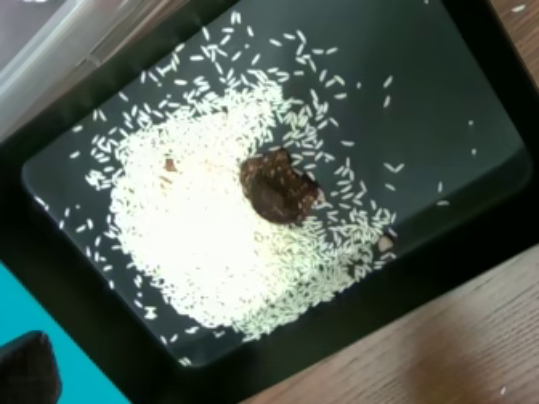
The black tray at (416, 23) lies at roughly 26.0 centimeters from the camera.
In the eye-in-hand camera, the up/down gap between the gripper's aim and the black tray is 3.1 centimeters up.
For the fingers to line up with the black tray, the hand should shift 5.5 centimeters to the right.
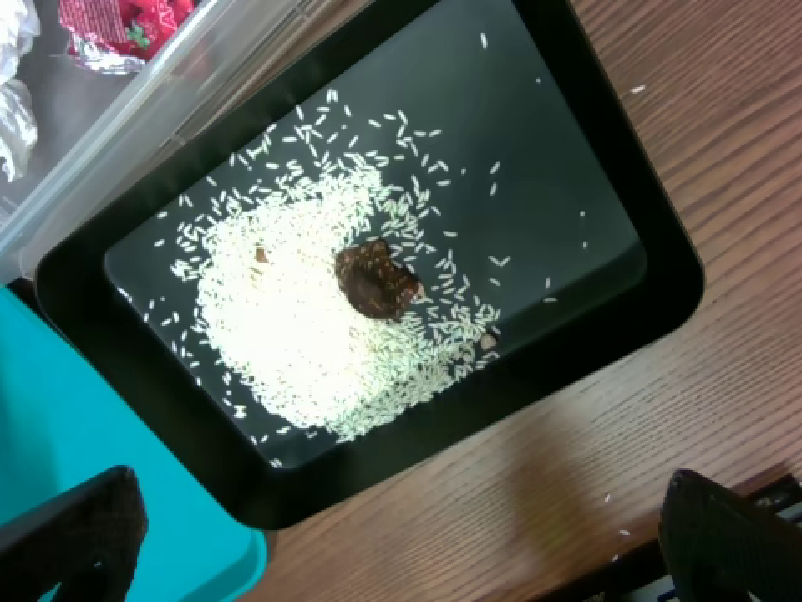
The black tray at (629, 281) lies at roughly 27.7 centimeters from the camera.
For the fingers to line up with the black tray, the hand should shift 11.6 centimeters to the right.
